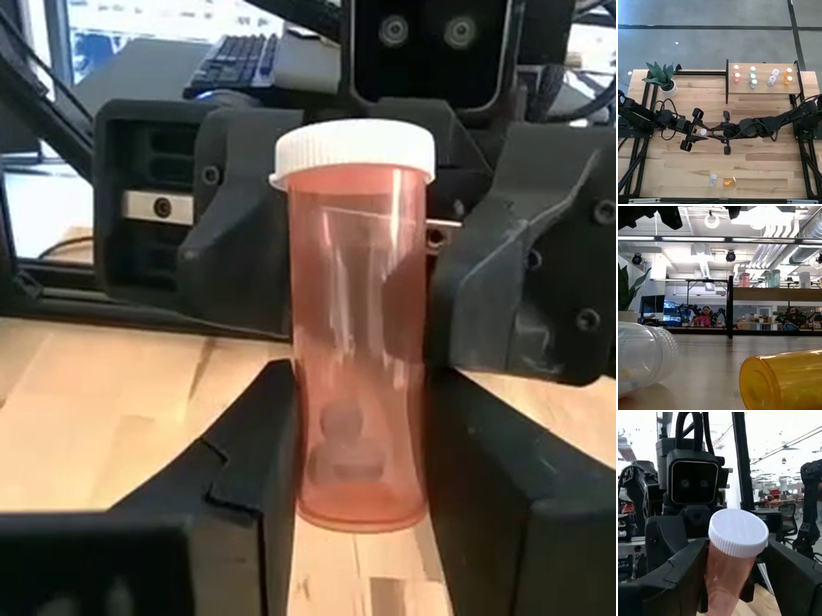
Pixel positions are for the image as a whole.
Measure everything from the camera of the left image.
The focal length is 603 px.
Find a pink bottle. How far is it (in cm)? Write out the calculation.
Position in the image: (358, 327)
Endpoints: (353, 119), (353, 531)
Apparent size = 531 − 119 = 412 px
True size ≈ 6.3 cm
Depth = focal length × true size / apparent size = 603 × 6.3 / 412 = 9.2 cm
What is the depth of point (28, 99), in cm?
43.7
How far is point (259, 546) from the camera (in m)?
0.06
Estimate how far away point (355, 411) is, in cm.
9.2
